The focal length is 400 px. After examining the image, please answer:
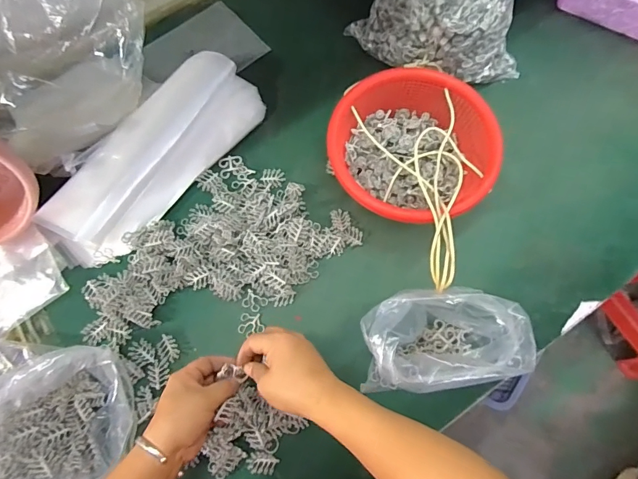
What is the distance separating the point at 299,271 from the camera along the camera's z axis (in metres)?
0.552

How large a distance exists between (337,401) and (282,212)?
0.912ft

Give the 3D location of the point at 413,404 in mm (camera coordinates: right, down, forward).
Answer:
(122, 212, 509)

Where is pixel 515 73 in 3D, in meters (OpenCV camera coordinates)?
(0.325, -0.275, 0.656)

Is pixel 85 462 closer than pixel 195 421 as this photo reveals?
No

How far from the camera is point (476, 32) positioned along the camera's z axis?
0.556 meters

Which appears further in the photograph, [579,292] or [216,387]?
[579,292]

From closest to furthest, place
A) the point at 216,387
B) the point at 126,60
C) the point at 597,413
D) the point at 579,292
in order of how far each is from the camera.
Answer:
the point at 216,387, the point at 579,292, the point at 126,60, the point at 597,413

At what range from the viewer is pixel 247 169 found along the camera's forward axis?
61.3cm

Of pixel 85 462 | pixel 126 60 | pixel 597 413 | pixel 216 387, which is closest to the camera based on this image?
pixel 216 387

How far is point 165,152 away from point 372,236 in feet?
1.064

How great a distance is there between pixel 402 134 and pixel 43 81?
56.2cm

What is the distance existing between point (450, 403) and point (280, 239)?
307 mm

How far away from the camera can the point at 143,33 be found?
614 millimetres

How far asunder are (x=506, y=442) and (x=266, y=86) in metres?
1.065

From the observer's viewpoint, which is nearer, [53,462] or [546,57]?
[53,462]

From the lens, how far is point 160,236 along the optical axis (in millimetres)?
546

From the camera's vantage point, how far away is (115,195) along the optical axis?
0.551 m

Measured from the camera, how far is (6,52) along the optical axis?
0.579 metres

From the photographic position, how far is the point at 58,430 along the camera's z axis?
1.554 feet

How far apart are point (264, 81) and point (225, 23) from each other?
0.142 m

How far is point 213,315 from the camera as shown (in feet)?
1.786

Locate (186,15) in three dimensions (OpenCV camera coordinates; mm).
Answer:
(-232, -393, 696)
